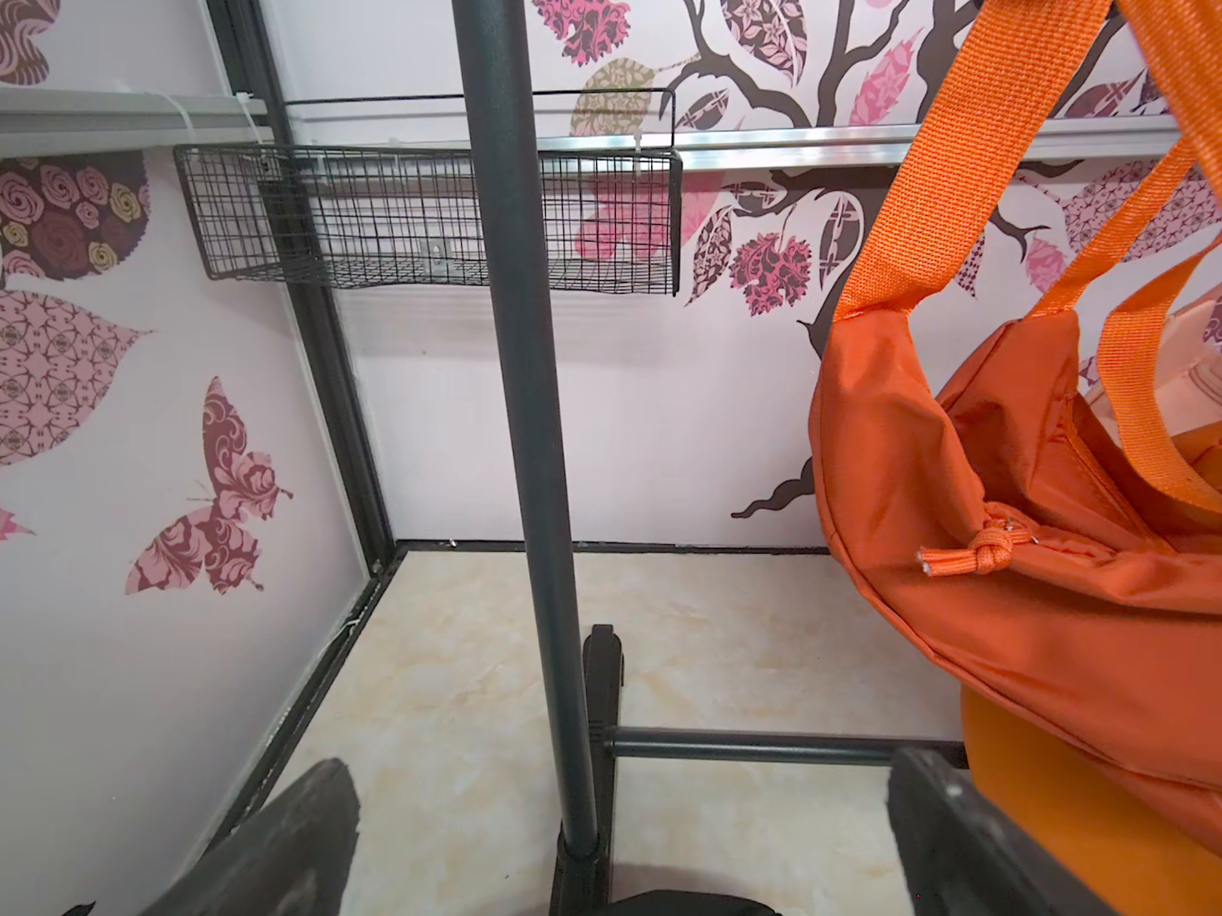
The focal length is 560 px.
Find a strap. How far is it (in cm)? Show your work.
Pixel: (1028, 41)
Edges: (920, 131), (1011, 178)
Apparent span = √((1011 − 920)² + (178 − 131)²) = 102 px
Actual span ≈ 3.6 cm
Depth = focal length × actual span ÷ apparent span = 560 × 3.6 ÷ 102 = 19.8 cm
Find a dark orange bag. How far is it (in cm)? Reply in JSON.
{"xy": [1067, 562], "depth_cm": 21.1}
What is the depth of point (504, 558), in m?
0.69
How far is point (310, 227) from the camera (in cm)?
54.5
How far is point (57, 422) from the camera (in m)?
0.34
